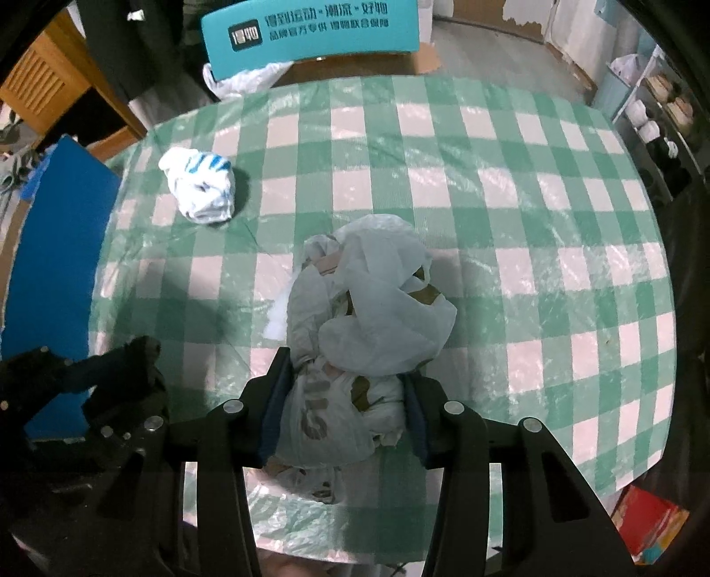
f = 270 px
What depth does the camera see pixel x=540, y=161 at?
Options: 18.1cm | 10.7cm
18.1cm
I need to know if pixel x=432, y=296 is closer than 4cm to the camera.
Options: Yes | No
No
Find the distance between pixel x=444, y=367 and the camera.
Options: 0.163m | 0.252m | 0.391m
0.163m
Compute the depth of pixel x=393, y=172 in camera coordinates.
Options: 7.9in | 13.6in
7.9in
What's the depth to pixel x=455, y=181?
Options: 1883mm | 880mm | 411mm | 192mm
192mm
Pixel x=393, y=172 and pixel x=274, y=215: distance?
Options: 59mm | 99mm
99mm
